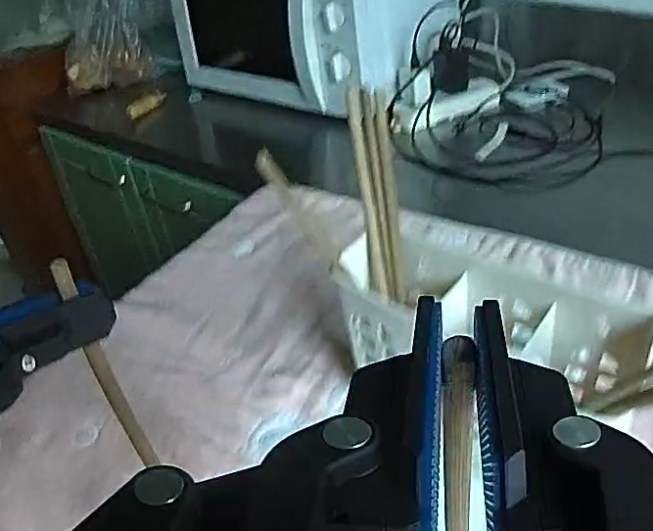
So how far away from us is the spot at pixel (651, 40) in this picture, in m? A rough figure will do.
around 0.83 meters
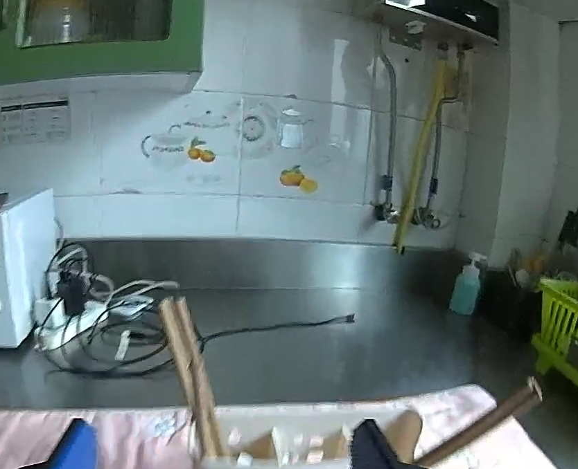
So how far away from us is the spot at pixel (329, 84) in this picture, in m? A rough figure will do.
around 1.03 meters
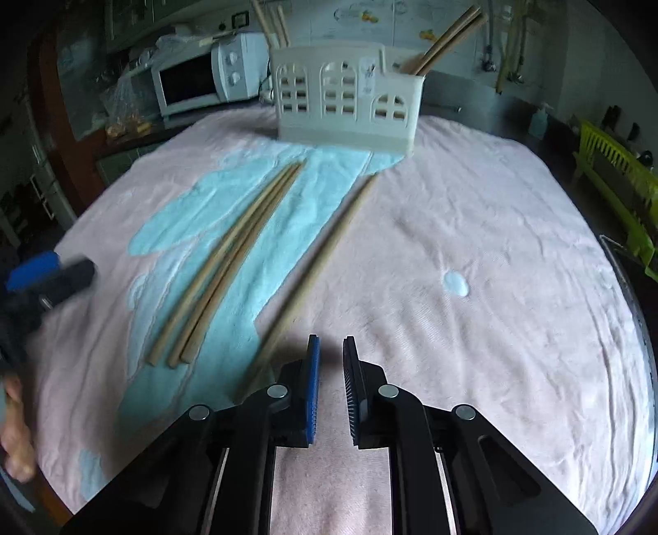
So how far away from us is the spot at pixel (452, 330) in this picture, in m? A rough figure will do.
around 0.14 meters
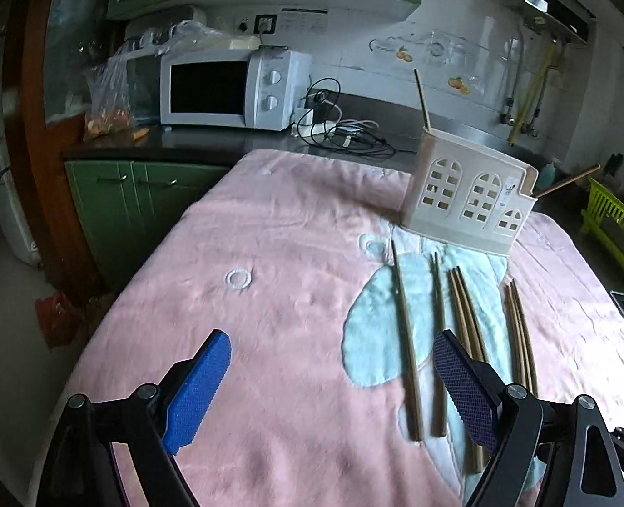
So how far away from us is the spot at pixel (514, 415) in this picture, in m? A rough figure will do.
around 0.05 meters
